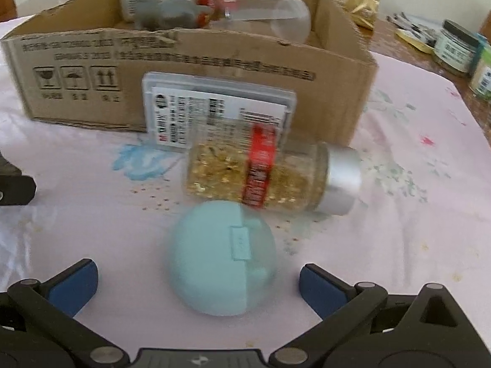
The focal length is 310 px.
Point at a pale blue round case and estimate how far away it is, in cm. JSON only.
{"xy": [222, 250], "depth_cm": 13.6}
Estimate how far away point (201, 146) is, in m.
0.16
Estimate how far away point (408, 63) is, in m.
0.35
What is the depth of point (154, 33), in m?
0.16
